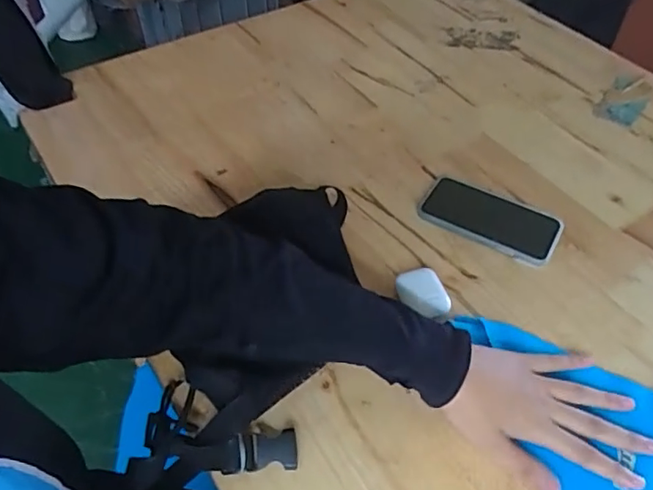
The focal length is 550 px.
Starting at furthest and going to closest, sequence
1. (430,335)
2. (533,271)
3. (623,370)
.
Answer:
(533,271) → (623,370) → (430,335)

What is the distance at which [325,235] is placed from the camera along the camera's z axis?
0.53 meters

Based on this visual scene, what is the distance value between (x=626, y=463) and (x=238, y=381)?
1.023 feet

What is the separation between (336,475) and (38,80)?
0.63 m

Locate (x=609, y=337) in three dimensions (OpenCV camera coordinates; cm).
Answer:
(26.6, 8.7, 52.0)

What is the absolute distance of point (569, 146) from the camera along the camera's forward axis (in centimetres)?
69.7

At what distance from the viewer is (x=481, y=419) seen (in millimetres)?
443

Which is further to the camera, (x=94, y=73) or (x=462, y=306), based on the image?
(x=94, y=73)

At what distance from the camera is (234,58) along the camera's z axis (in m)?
0.80

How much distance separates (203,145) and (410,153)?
253 millimetres

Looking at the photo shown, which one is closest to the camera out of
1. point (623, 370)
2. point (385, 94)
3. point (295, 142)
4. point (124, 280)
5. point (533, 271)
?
point (124, 280)

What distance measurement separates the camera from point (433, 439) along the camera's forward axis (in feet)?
1.45

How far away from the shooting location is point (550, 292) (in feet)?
1.81

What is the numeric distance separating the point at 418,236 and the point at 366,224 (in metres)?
0.06

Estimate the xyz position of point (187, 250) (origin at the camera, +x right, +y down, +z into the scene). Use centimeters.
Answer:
(-9.7, 0.4, 38.9)

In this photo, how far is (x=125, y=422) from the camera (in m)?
1.16

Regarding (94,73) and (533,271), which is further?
(94,73)

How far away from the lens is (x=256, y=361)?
1.487 feet

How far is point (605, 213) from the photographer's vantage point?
2.041ft

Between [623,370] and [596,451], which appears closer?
[596,451]

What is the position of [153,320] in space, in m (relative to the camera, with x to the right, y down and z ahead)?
(-0.123, 0.053, 0.393)

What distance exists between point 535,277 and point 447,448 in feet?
0.70

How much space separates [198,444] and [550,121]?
0.59m
